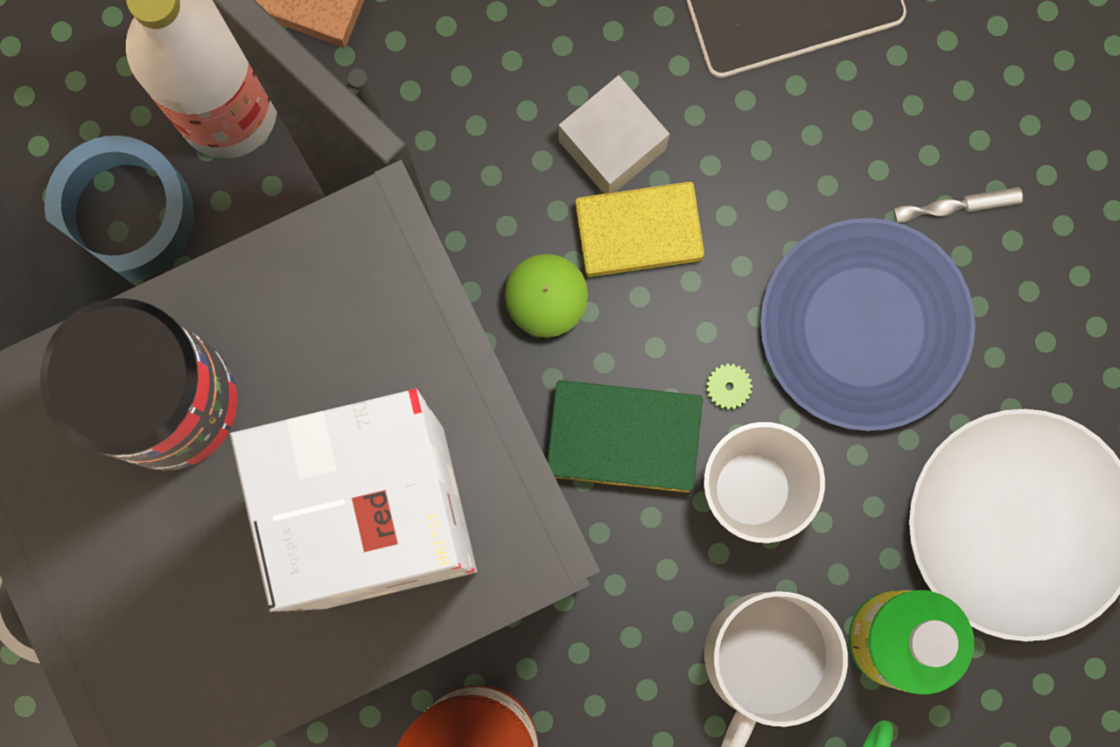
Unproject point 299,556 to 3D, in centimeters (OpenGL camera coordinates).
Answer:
(-9.9, -6.9, -82.2)

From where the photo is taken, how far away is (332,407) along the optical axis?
1.026m

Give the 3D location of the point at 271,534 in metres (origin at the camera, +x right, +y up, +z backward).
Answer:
(-0.109, -0.061, -0.823)

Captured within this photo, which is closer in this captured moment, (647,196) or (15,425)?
(15,425)

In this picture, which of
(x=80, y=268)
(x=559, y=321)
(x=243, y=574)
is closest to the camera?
(x=243, y=574)

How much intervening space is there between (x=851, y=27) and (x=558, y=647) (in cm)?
50.8

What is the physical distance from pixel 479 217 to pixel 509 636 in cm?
31.0

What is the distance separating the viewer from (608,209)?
158.2cm

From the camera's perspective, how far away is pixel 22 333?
47.65 inches

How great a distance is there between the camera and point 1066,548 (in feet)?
5.182

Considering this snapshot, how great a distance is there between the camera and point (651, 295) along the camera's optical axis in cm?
160.3

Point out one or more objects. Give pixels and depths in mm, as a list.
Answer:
- sponge (625,436): 1561 mm

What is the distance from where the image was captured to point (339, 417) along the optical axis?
0.827m

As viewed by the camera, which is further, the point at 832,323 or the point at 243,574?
the point at 832,323

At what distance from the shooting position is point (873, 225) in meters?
1.587

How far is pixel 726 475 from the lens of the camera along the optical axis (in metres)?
1.586

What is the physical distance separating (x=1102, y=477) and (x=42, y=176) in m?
0.808

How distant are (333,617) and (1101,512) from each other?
0.744 m
